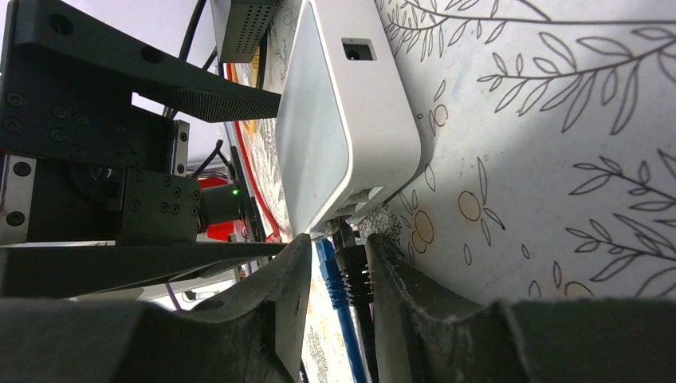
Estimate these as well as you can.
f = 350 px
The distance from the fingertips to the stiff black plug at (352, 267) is 1.9 centimeters.
